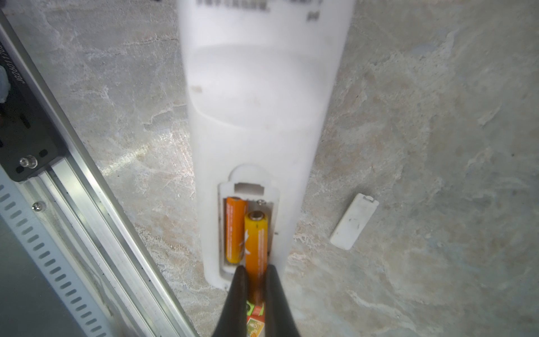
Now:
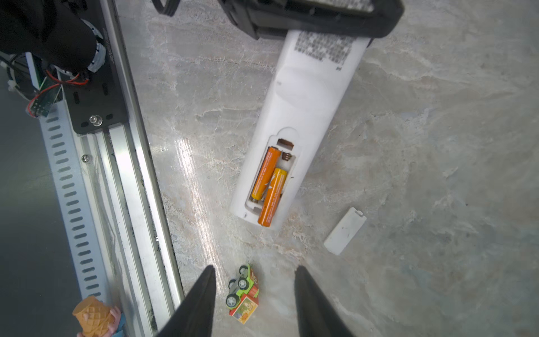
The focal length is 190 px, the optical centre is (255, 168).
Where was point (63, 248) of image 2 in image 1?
[53, 299]
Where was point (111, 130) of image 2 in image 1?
[54, 166]
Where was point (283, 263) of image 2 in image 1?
[287, 269]
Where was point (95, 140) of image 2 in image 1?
[41, 183]
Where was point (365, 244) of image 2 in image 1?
[381, 230]
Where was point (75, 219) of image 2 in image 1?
[53, 270]
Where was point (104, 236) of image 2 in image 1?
[88, 280]
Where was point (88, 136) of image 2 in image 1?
[31, 181]
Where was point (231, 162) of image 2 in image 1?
hidden
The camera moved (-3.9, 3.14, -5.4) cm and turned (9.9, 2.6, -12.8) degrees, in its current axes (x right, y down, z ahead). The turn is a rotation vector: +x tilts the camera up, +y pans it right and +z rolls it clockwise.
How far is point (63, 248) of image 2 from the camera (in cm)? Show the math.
In image 1: (53, 299)
Lens distortion: small, but non-square pixels can throw off triangulation
Depth ≈ 25.6 cm
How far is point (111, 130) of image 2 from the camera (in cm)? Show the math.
In image 1: (54, 166)
Lens distortion: small
With the camera's turn undone = (54, 166) rotated by (-9.9, -2.6, 12.8) degrees = (39, 152)
Parallax in x = 39 - 111 = -72 px
Pixels from centre = 39 - 255 = -216 px
Depth = (focal length × move right - pixels from centre × move ahead) / parallax = (190 × (-3.9) - (-216) × (-5.4)) / (-72) = (-741 - 1166.4) / (-72) = -1907.4 / (-72) = 26.5 cm
